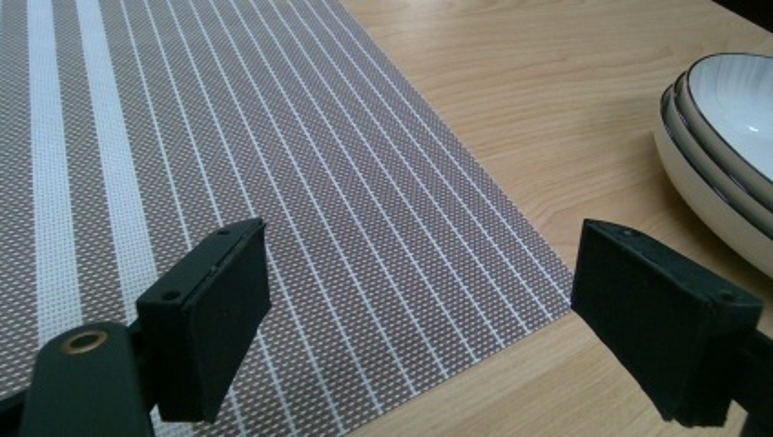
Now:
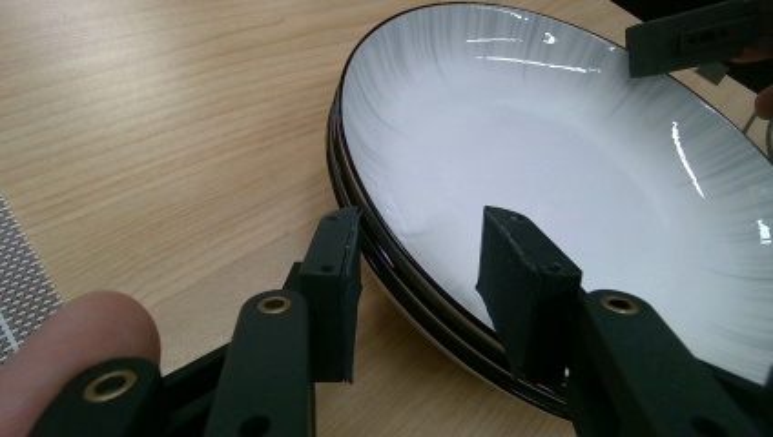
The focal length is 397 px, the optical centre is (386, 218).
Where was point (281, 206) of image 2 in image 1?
[605, 174]
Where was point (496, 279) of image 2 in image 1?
on the gripper
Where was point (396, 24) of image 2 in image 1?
[702, 63]
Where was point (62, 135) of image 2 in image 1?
[471, 112]
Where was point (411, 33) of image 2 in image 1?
[708, 70]
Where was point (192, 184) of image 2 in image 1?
[549, 151]
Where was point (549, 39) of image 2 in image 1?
out of view
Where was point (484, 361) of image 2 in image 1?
on the gripper
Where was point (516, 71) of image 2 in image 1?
out of view
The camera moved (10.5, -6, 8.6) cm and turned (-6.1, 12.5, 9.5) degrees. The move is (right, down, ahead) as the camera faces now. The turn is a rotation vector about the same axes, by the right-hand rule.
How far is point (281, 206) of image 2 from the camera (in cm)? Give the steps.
In image 1: (605, 174)
Lens distortion: small
Corrected for the turn = (605, 174) rotated by (6.1, -12.5, -9.5) degrees = (494, 110)
Disparity in x = 494 - 281 = 213 px
Pixels from centre = 494 - 386 = 108 px
Depth = (focal length · move right - pixels from centre · move ahead) / disparity = (397 · 10.5 - 108 · 8.6) / 213 = (4168.5 - 928.8) / 213 = 3239.7 / 213 = 15.2 cm
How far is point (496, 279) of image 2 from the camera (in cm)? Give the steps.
In image 1: it moves with the camera, so can't triangulate
Depth ≈ 8.4 cm
